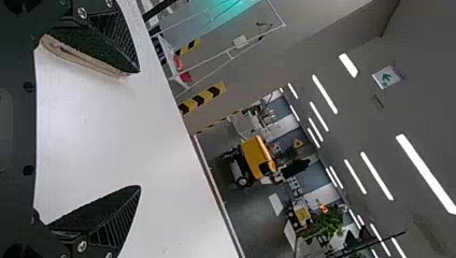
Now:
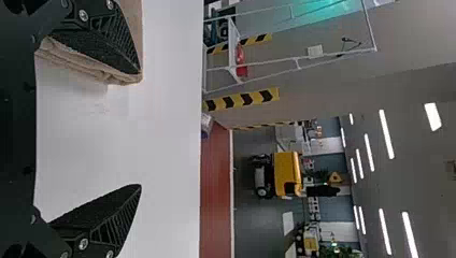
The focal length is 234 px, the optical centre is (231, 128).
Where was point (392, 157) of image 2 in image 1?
[336, 112]
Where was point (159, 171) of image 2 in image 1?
[164, 130]
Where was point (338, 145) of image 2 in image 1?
[293, 122]
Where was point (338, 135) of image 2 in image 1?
[290, 113]
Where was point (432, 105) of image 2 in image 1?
[344, 56]
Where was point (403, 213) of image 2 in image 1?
[361, 153]
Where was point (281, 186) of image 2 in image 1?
[257, 170]
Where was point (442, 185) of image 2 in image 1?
[376, 117]
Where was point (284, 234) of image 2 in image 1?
[276, 215]
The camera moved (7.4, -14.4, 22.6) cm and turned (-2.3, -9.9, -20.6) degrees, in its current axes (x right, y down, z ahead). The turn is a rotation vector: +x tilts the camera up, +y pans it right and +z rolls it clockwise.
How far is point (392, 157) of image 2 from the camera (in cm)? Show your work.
Match in image 1: (336, 112)
Lens distortion: small
Without the rotation = (336, 112) rotated by (2.3, 9.9, 20.6) degrees = (389, 150)
Shift in y = 150 - 157 = -7 px, too small to triangulate
Estimated depth ≈ 536.1 cm
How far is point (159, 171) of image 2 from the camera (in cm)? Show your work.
Match in image 1: (164, 130)
Lens distortion: small
Without the rotation = (164, 130) rotated by (2.3, 9.9, 20.6) degrees = (210, 105)
Shift in y = 105 - 171 = -66 px
Pixels from centre = 105 - 128 = -23 px
Depth = (focal length * move down - pixels from centre * move ahead) / shift = (234 * (-14.4) - (-23) * 22.6) / (-66) = (-3369.6 - (-519.8)) / (-66) = -2849.8 / (-66) = 43.2 cm
